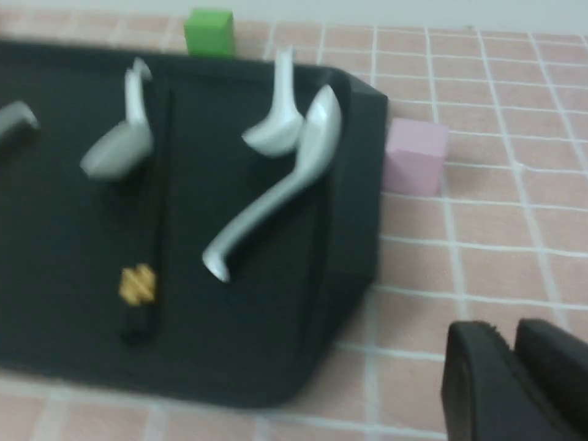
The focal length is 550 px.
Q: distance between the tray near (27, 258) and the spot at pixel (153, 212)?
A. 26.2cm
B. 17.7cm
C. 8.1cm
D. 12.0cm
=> C
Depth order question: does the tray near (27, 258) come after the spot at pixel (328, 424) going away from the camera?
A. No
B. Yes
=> B
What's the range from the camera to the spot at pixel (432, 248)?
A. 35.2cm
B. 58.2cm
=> A
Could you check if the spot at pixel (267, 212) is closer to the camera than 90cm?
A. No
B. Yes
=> B
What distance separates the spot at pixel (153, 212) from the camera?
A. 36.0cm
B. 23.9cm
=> A
